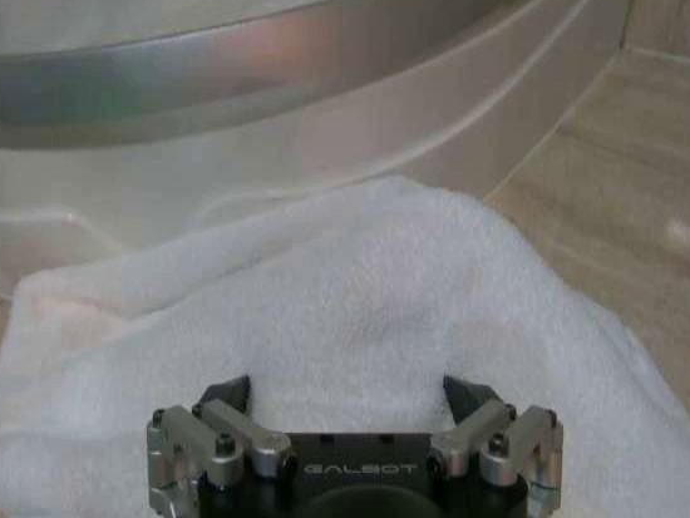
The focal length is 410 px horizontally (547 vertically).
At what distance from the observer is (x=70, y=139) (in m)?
0.359

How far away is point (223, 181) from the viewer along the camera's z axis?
0.373 metres

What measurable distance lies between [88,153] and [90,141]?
1.0cm

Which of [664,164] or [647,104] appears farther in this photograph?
[647,104]

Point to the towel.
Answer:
(336, 285)

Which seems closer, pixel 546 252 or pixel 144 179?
pixel 144 179

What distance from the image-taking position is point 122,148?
35.9 centimetres

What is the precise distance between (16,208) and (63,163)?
8.5 centimetres

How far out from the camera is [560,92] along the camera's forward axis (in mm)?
558

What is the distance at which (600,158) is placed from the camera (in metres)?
0.513

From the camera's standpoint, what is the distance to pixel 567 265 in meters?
0.410

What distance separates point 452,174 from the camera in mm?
456

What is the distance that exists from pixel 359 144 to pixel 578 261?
0.233 m

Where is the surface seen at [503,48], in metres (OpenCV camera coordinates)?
(0.170, -0.169, 0.444)

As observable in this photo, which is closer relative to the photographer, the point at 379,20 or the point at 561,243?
the point at 379,20

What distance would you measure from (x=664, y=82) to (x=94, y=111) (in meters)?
0.727

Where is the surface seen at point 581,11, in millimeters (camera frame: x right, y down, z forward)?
(313, -245, 551)

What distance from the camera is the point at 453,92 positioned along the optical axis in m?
0.418
